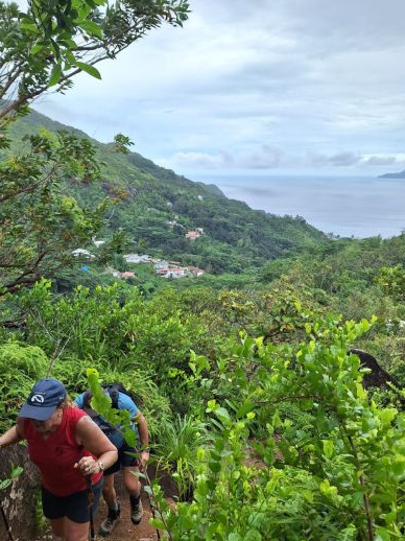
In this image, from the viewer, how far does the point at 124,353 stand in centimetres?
589

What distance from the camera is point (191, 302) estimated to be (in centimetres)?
2351

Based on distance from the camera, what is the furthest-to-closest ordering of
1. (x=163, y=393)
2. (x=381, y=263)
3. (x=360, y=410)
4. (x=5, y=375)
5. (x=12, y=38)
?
(x=381, y=263), (x=163, y=393), (x=5, y=375), (x=12, y=38), (x=360, y=410)

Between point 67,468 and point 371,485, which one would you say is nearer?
point 371,485

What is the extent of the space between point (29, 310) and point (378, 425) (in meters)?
4.98

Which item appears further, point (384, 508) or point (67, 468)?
point (67, 468)

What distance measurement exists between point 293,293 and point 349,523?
5963 millimetres

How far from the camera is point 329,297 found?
123 feet

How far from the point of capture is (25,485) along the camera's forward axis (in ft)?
12.8

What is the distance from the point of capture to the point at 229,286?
5720 cm

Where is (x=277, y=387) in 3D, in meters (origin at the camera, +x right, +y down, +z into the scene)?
(0.38, 0.60, 2.16)

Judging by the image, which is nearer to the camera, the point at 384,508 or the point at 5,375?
the point at 384,508

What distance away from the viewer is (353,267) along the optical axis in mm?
59054

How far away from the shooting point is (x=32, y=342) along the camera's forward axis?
5589 mm

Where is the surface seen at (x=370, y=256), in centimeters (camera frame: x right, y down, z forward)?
(2362, -191, 6032)

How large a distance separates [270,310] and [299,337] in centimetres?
177

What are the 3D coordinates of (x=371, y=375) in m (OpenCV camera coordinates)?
(3.36, 2.10, 8.44)

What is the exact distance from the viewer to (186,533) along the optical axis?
1859mm

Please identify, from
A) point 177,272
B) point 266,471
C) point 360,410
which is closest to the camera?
point 360,410

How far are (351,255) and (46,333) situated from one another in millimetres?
62695

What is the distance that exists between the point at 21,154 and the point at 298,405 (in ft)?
19.0

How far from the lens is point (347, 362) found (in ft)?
6.84

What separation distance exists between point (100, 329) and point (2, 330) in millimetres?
1242
